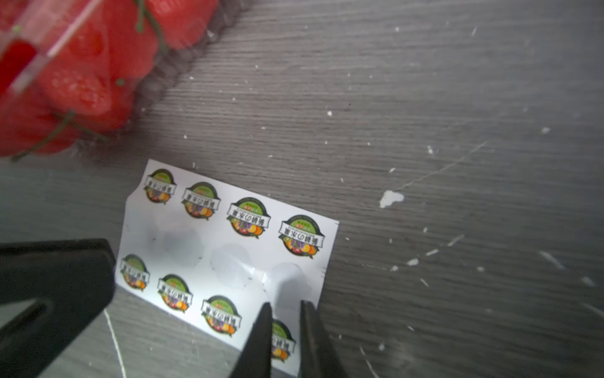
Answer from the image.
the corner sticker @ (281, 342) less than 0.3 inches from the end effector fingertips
No.
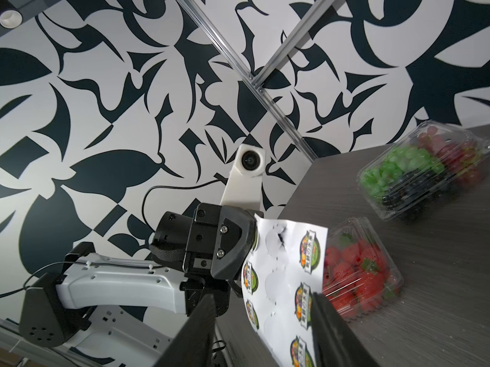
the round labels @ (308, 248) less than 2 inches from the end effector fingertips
Yes.
